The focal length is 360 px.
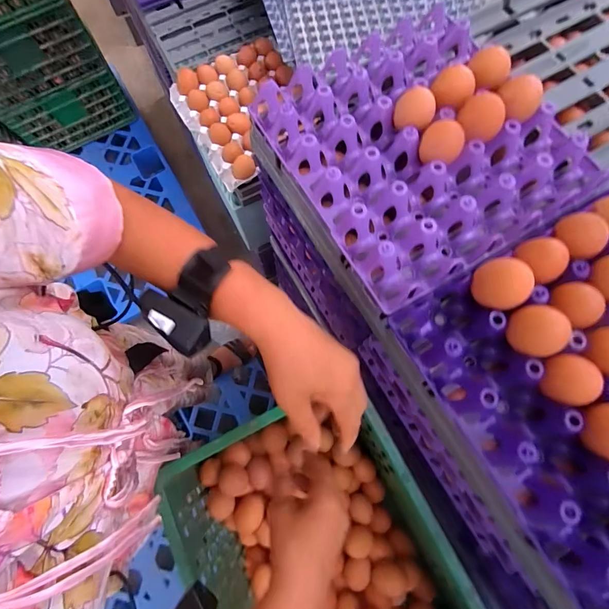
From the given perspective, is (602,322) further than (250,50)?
No

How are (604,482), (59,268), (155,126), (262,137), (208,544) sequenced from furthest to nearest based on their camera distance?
(155,126), (208,544), (262,137), (604,482), (59,268)

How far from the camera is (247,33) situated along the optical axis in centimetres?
85.5

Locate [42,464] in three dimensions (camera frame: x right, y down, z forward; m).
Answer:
(-0.151, 0.092, 0.204)

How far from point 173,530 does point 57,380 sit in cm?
35.5

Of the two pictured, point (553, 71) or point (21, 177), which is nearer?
point (21, 177)

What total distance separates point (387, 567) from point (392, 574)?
0.034 feet

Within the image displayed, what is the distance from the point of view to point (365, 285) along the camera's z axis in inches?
14.69

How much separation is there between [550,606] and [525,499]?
128mm

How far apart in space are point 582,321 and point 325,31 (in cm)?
65.3

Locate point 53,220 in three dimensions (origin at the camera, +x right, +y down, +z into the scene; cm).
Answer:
(-16.5, -5.6, 22.4)

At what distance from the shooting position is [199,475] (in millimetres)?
588

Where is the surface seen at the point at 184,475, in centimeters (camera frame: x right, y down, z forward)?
(-18.6, 26.0, 55.7)

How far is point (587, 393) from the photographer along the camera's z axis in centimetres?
31.1

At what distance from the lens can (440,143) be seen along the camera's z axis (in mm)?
368

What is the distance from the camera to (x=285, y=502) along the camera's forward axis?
1.214 ft

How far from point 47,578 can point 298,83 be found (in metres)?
0.494

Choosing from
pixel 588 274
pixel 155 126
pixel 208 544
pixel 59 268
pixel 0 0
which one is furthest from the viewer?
pixel 155 126

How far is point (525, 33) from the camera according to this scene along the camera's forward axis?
0.463m

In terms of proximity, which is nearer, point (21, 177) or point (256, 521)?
point (21, 177)

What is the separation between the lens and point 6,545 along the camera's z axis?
188 millimetres

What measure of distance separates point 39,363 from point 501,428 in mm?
362

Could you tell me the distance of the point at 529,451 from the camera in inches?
11.91
